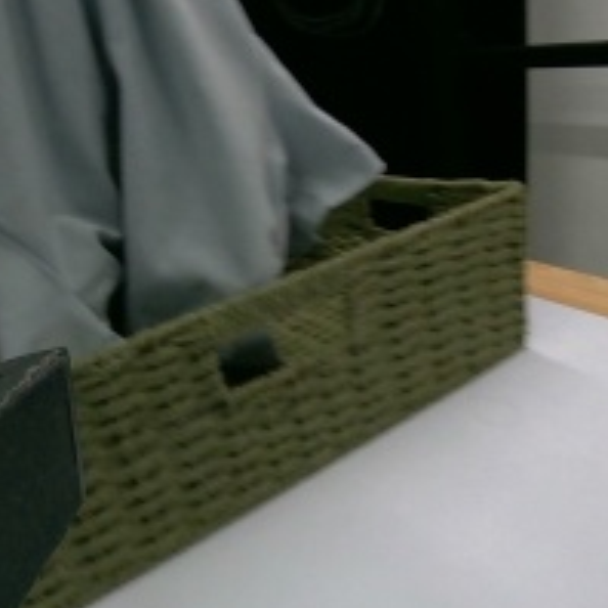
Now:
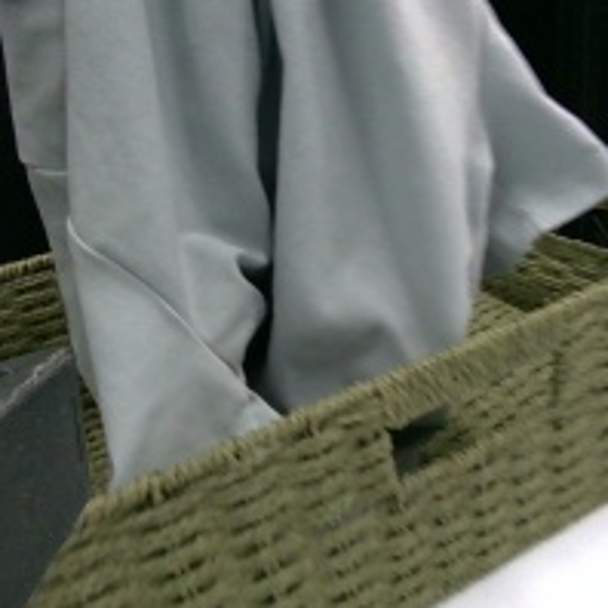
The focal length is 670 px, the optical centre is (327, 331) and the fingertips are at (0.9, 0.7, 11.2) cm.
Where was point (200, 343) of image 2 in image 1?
[69, 292]
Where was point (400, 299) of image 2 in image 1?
[222, 261]
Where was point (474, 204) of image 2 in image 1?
[273, 188]
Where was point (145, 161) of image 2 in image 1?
[21, 161]
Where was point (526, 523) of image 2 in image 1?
[340, 431]
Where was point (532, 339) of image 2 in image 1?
[320, 281]
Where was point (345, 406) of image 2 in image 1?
[178, 329]
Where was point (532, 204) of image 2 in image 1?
[320, 188]
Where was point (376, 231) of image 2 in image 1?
[199, 211]
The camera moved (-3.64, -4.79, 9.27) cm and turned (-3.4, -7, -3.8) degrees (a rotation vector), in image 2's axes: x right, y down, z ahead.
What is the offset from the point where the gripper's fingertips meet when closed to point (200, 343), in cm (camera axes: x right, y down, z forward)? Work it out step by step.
Match in image 1: (69, 292)
Lens distortion: small
Corrected for the turn = (69, 292) rotated by (3.4, 7, 3.8) degrees = (162, 240)
Shift in y = 240 - 343 = -103 px
Pixels from centre = 240 - 331 = -91 px
Depth = (focal length * move down - pixels from centre * move ahead) / shift = (670 * (-4.79) - (-91) * 9.27) / (-103) = (-3209.3 - (-843.57)) / (-103) = -2365.73 / (-103) = 23.0 cm
Right of the camera = (x - centre x) * depth / focal length = (200 - 327) * 23.0 / 670 = -4.4 cm
Down from the camera = (y - centre y) * depth / focal length = (343 - 331) * 23.0 / 670 = 0.4 cm
From the fingertips = (right, down, depth) - fingertips = (-4.4, 0.4, 23.0) - (0.9, 0.7, 11.2) = (-5.3, -0.3, 11.8) cm
Would closing now pinch that exact spot? no
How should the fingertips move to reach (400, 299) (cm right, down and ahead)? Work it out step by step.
Match in image 1: (222, 261)
Lens distortion: small
Corrected for the turn = (222, 261) rotated by (3.4, 7, 3.8) degrees = (310, 217)
Shift in x = 310 - 400 = -90 px
Pixels from centre = 310 - 327 = -17 px
Depth = (focal length * move right - pixels from centre * move ahead) / shift = (670 * (-3.64) - (-17) * 9.27) / (-90) = (-2438.8 - (-157.59)) / (-90) = -2281.21 / (-90) = 25.3 cm
Right of the camera = (x - centre x) * depth / focal length = (400 - 327) * 25.3 / 670 = 2.8 cm
Down from the camera = (y - centre y) * depth / focal length = (299 - 331) * 25.3 / 670 = -1.2 cm
From the fingertips = (right, down, depth) - fingertips = (2.8, -1.2, 25.3) - (0.9, 0.7, 11.2) = (1.9, -1.9, 14.1) cm
Would closing now pinch that exact spot? no
